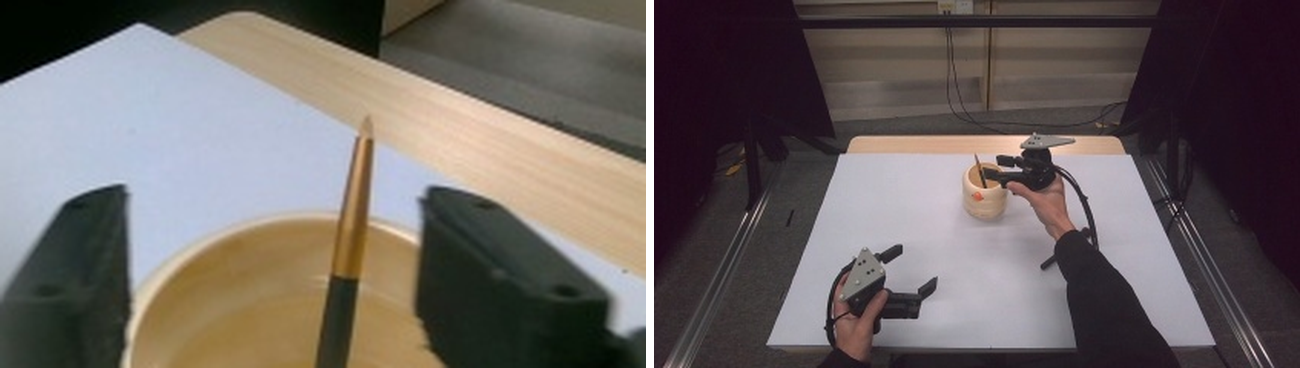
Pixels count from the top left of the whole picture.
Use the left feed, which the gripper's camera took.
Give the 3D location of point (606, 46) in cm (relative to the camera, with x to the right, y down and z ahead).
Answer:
(73.0, -36.1, 183.2)

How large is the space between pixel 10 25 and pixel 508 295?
0.829m

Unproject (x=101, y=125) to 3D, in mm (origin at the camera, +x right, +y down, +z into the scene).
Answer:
(-139, -37, 391)

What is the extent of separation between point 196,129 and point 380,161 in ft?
0.369

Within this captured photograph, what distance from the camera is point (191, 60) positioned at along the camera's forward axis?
1.488ft

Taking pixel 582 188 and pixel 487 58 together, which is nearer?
pixel 582 188

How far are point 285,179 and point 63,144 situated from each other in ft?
0.479

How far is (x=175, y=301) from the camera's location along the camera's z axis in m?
0.159

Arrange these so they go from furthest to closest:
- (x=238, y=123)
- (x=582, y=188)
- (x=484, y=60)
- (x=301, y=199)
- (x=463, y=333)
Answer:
(x=484, y=60), (x=238, y=123), (x=582, y=188), (x=301, y=199), (x=463, y=333)

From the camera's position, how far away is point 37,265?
0.239ft

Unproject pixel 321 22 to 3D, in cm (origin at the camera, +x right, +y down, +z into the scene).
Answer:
(-0.7, -30.7, 124.2)

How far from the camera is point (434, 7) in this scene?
2.102 metres

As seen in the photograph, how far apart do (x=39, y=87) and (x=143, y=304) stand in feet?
1.131

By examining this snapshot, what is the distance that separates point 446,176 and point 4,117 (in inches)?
11.23

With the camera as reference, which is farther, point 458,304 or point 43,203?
point 43,203

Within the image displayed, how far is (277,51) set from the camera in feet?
1.654

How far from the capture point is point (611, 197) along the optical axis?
35.4cm

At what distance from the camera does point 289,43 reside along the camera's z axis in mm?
516

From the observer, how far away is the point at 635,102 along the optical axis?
5.306 feet

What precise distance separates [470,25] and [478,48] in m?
0.145

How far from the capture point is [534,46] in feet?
6.122

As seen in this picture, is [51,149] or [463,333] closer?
[463,333]

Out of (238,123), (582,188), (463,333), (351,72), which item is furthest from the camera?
(351,72)
